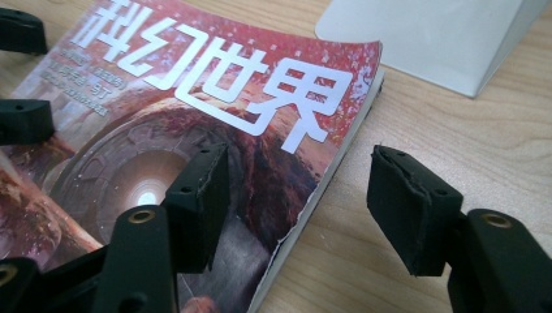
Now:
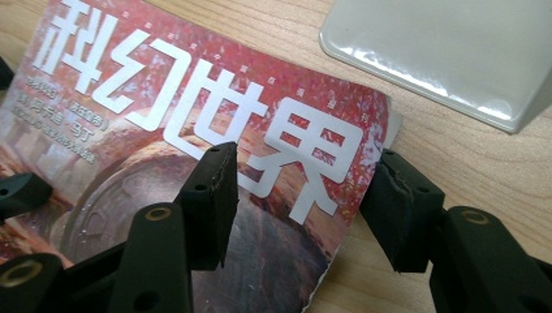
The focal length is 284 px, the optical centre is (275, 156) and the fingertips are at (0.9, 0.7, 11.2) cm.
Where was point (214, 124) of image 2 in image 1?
[220, 82]
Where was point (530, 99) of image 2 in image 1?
[483, 72]
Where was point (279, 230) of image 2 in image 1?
[270, 161]
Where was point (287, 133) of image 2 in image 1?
[284, 83]
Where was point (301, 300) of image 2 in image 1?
[288, 223]
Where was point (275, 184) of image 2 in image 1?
[270, 123]
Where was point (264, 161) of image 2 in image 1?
[262, 106]
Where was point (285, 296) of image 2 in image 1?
[272, 222]
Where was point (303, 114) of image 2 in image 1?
[300, 68]
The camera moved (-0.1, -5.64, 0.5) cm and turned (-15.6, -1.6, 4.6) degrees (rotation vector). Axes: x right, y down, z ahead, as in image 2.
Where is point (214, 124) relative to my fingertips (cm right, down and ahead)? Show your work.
In image 1: (220, 82)
Lens distortion: small
With the camera's turn undone = (220, 82) rotated by (15.6, 1.6, -4.6) degrees = (213, -3)
Disparity in y = -3 - 124 = -127 px
Pixels from centre = -3 - 156 = -159 px
Depth = (focal length * move down - pixels from centre * move ahead) / disparity = (284 * (-5.64) - (-159) * 0.5) / (-127) = (-1601.76 - (-79.5)) / (-127) = -1522.26 / (-127) = 12.0 cm
Right of the camera = (x - centre x) * depth / focal length = (214 - 275) * 12.0 / 284 = -2.6 cm
Down from the camera = (y - centre y) * depth / focal length = (124 - 156) * 12.0 / 284 = -1.4 cm
From the fingertips = (right, down, depth) - fingertips = (-2.6, -1.4, 12.0) - (0.9, 0.7, 11.2) = (-3.5, -2.1, 0.8) cm
If I closed now, would that point be between the fingertips? maybe
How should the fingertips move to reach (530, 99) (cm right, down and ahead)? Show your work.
In image 1: (483, 72)
Lens distortion: small
With the camera's turn undone = (483, 72) rotated by (15.6, 1.6, -4.6) degrees = (515, -46)
Disparity in y = -46 - 99 = -145 px
Pixels from centre = -46 - 156 = -202 px
Depth = (focal length * move down - pixels from centre * move ahead) / disparity = (284 * (-5.64) - (-202) * 0.5) / (-145) = (-1601.76 - (-101)) / (-145) = -1500.76 / (-145) = 10.4 cm
Right of the camera = (x - centre x) * depth / focal length = (530 - 275) * 10.4 / 284 = 9.3 cm
Down from the camera = (y - centre y) * depth / focal length = (99 - 156) * 10.4 / 284 = -2.1 cm
From the fingertips = (right, down, depth) - fingertips = (9.3, -2.1, 10.4) - (0.9, 0.7, 11.2) = (8.4, -2.8, -0.8) cm
If I closed now, would that point be between the fingertips? no
